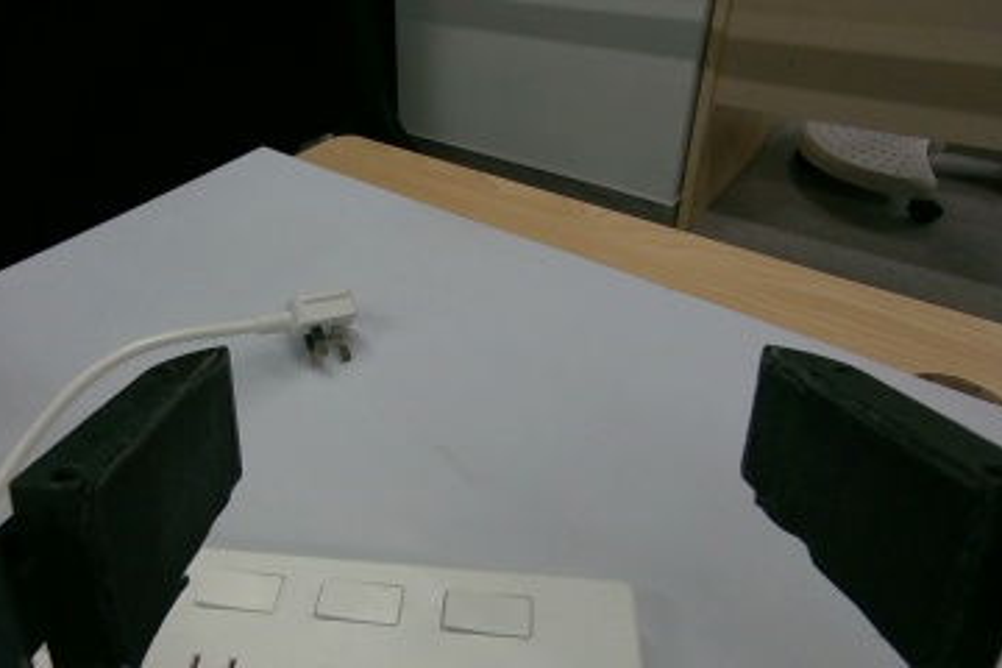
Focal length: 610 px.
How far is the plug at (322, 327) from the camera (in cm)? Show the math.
Actual size ≈ 3.3 cm
Endpoints: (320, 294), (325, 355)
Size in pixels = √((325 - 320)² + (355 - 294)²) = 61 px
Distance from the camera = focal length × actual size / size in pixels = 610 × 3.3 / 61 = 33.0 cm
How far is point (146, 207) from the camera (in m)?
0.51
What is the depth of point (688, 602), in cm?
22.0
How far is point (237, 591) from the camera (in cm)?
21.3
